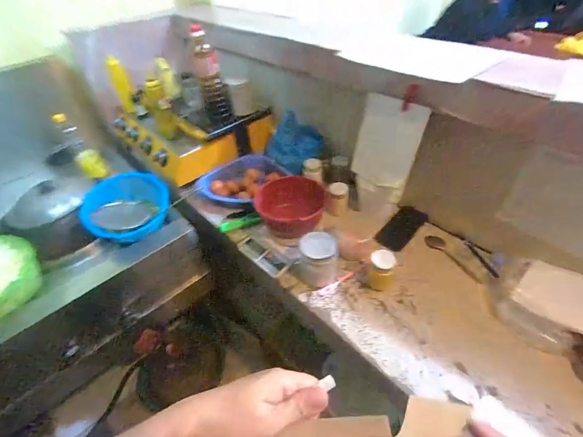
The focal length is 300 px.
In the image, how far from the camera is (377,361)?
60.1 cm

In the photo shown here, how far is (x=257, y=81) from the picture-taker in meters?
1.007

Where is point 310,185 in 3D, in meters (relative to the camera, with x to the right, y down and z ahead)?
(0.049, -0.086, 0.783)

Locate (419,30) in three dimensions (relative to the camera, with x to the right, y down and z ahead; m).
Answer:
(0.998, -1.470, 2.370)

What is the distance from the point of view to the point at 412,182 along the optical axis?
796 millimetres

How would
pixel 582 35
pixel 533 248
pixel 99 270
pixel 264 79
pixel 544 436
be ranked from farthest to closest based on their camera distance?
pixel 582 35, pixel 264 79, pixel 99 270, pixel 533 248, pixel 544 436

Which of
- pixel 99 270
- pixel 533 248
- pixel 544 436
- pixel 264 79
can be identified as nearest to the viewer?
pixel 544 436

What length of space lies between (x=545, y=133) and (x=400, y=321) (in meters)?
0.468

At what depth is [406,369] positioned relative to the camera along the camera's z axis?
23.18 inches

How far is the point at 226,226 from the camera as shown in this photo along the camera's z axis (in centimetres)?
84.6

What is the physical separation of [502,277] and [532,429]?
29.3 cm

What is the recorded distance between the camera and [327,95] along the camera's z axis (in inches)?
37.99

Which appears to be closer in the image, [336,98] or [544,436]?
[544,436]

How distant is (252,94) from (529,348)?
998 millimetres

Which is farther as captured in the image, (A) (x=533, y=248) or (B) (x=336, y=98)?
(B) (x=336, y=98)

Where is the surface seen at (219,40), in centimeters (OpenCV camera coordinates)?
(-24.1, -59.9, 102.2)

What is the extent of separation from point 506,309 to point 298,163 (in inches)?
27.45

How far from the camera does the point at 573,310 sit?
58.4cm

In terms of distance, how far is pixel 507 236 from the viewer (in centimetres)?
71.9

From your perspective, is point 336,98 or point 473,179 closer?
point 473,179

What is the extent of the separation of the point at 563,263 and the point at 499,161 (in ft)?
0.864

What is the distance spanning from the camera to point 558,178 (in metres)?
0.608

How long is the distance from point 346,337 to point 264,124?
73.0 centimetres
